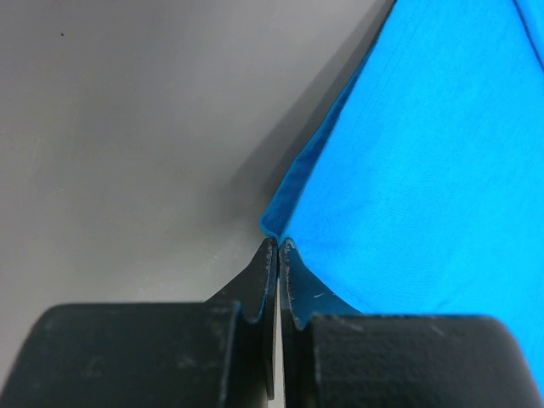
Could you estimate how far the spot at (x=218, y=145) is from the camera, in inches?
about 6.0 in
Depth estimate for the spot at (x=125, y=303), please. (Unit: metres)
about 0.035 m
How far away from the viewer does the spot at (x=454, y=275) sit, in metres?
about 0.261 m
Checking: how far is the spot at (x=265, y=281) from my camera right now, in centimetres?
about 9.4 cm
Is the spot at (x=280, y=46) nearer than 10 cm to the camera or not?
nope
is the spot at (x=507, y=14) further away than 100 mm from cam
yep
